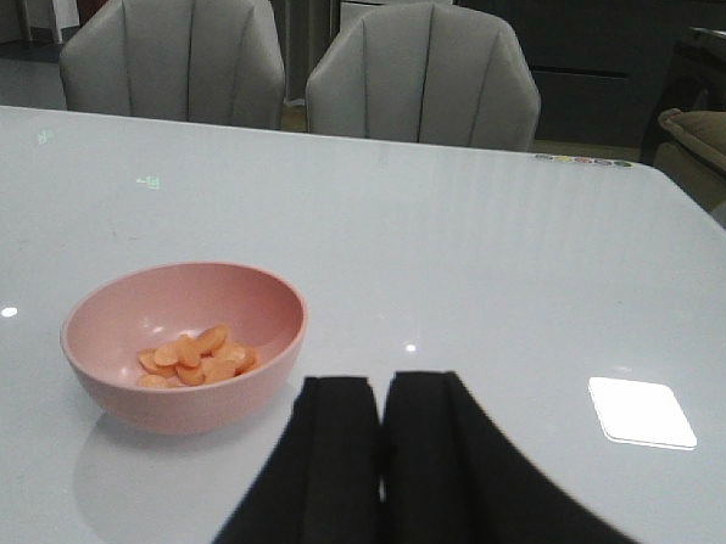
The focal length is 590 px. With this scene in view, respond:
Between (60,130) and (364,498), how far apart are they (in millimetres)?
929

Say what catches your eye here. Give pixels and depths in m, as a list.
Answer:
- small orange-pink ham chunks (195, 357): 0.397 m
- pink round bowl (101, 380): 0.302 m

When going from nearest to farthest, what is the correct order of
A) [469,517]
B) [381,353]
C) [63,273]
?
[469,517], [381,353], [63,273]

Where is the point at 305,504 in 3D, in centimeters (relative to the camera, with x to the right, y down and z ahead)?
(-0.8, 3.2, 8.3)

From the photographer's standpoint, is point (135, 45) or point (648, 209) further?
point (135, 45)

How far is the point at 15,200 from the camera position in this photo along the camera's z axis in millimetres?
641

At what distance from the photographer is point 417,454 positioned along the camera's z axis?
9.7 centimetres

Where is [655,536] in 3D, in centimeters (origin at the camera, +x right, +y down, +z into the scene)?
(15.1, 13.6, 31.0)

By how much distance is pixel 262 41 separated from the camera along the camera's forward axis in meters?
1.271

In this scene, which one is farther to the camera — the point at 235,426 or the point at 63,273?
the point at 63,273

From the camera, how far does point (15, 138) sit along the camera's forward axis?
0.826 metres

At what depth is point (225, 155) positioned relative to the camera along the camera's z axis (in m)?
0.813

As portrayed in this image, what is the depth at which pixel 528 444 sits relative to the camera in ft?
1.181

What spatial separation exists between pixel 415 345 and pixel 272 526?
36.9 cm

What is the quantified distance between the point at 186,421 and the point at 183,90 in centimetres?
119.0

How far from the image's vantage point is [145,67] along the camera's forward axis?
1.325 m

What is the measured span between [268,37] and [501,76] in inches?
19.76

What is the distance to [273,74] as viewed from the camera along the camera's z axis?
4.080 ft
